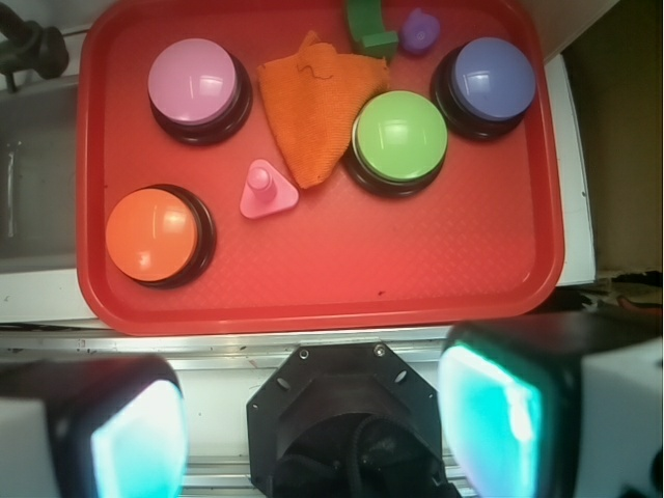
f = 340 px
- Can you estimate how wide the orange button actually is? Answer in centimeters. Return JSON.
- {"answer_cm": 7.1}
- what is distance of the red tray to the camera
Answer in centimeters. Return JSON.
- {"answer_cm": 29.4}
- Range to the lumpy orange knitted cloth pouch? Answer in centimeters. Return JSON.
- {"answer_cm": 24.8}
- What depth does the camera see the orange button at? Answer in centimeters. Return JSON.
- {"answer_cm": 25.8}
